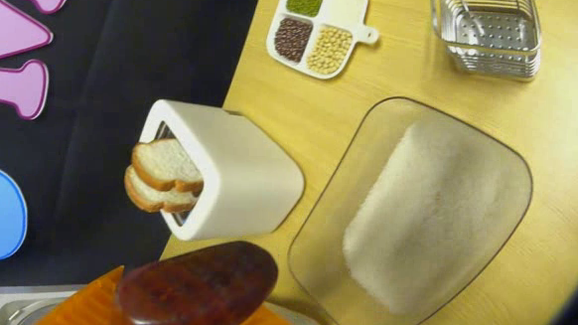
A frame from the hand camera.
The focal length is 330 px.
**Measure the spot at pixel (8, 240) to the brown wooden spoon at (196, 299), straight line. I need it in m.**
0.654

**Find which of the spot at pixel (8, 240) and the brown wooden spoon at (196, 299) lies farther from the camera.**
spot at pixel (8, 240)

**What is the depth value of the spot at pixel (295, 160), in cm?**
45.3

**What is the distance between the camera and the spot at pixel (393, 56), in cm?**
34.9

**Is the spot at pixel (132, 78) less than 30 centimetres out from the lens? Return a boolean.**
false

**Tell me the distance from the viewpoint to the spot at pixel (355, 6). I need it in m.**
0.366

